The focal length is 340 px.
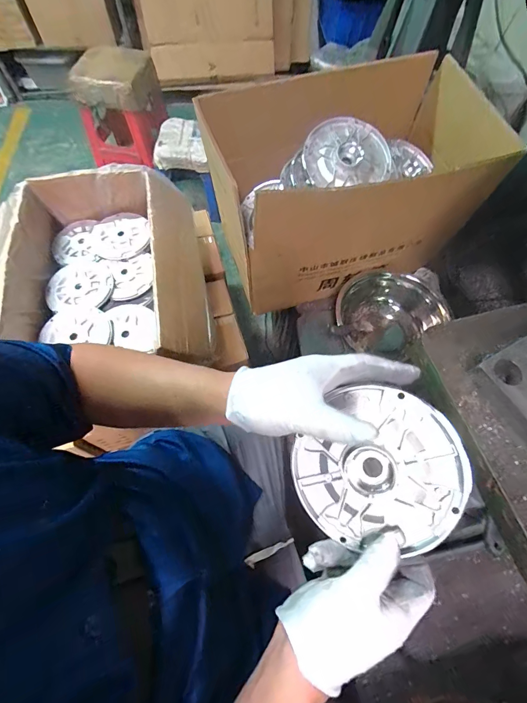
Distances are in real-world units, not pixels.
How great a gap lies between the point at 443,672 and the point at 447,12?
1097 millimetres

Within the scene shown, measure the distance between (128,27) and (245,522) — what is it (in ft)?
7.768

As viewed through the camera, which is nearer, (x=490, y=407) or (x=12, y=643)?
(x=12, y=643)

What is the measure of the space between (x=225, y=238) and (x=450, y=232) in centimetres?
120.0

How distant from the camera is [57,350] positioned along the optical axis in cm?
35.8

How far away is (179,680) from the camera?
0.277 metres

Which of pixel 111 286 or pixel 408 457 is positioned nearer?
pixel 408 457

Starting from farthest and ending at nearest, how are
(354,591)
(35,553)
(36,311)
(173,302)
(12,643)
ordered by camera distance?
(173,302)
(36,311)
(354,591)
(35,553)
(12,643)

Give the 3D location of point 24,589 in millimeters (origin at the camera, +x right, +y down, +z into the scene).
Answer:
(-128, 128, 189)

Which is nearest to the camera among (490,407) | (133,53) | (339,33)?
(490,407)

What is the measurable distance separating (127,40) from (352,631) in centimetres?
257.7

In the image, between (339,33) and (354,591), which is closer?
(354,591)

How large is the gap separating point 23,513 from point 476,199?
736mm

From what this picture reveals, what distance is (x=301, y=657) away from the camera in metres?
0.244

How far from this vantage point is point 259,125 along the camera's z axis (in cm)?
63.7

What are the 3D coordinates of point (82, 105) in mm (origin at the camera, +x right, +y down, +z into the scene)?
(-826, -1128, 1562)

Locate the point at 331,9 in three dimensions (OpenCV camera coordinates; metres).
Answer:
(0.355, -1.785, 1.759)

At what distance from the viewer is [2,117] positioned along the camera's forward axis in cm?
202.5

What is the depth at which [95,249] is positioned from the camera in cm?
78.6

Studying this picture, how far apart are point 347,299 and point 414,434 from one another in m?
0.493

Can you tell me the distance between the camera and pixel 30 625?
0.602 feet

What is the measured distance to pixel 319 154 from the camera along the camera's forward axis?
0.527 m

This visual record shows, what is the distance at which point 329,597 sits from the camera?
0.850ft
